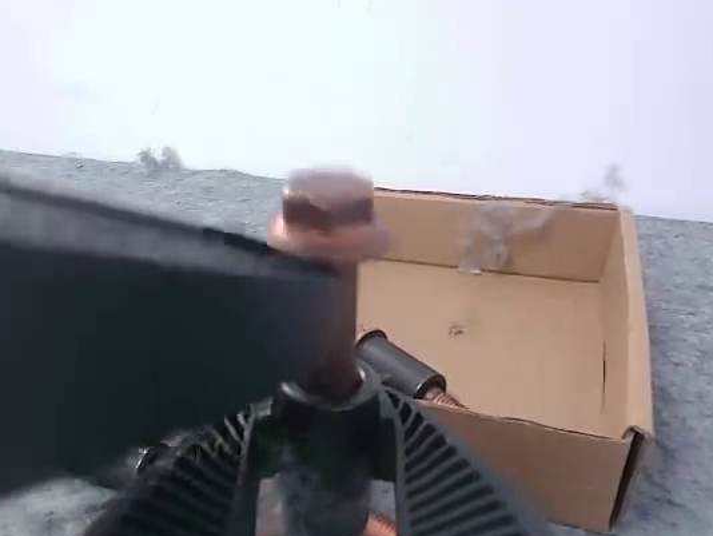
**Question:** How much distance separates the camera from pixel [162, 126]? Tell me briefly.
**Answer:** That's 19.7 in.

**Question:** how far away is pixel [656, 205] from the camera in this shot
Tell me briefly.
**Answer:** Somewhere near 15.2 in.

**Question:** How long would a straight line from pixel [656, 205] to pixel [321, 489] be? Tell me briefly.
**Answer:** I get 13.7 in.

**Question:** Pixel [321, 489] — depth? Tell me briefly.
**Answer:** The depth is 4.5 in.

**Question:** Camera-to-pixel [628, 529] range? Tell me briefly.
**Answer:** Somewhere near 6.9 in.

**Question:** What's the camera's distance to pixel [442, 234]? Tell me briefly.
**Answer:** 12.4 in, roughly.

**Question:** What is the distance between the camera and pixel [482, 87]? Tell me briefly.
**Answer:** I'd say 15.5 in.

**Question:** Measure pixel [482, 87] to pixel [442, 234], straight line. Tell me briefly.
**Answer:** Around 5.3 in.

